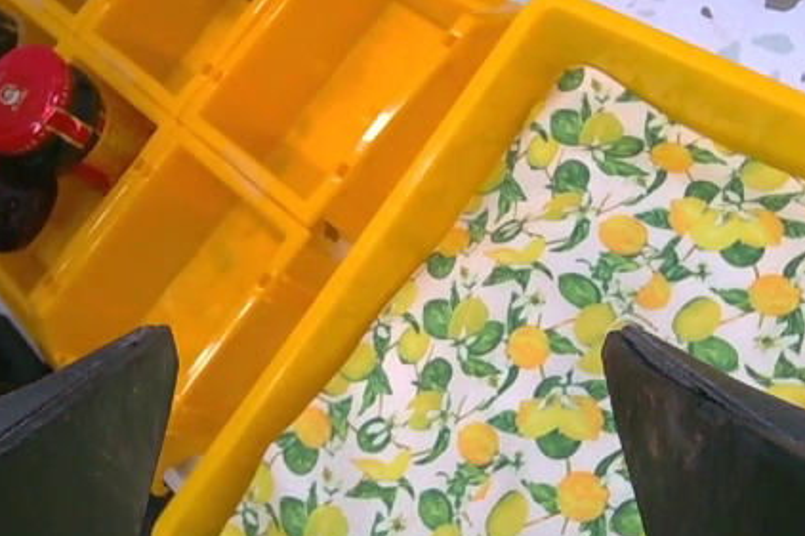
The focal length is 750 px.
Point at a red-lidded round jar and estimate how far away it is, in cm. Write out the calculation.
Location: (41, 113)
Edges: (26, 161), (88, 77)
Size in pixels = √((88 − 26)² + (161 − 77)²) = 104 px
Actual size ≈ 5.9 cm
Distance = focal length × actual size / size in pixels = 750 × 5.9 / 104 = 42.5 cm
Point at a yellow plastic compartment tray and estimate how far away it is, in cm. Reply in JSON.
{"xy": [744, 109], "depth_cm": 36.2}
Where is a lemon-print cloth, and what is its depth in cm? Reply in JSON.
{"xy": [443, 498], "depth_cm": 36.2}
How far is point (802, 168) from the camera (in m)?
0.368
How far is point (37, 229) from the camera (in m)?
0.456
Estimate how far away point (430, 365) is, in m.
0.402
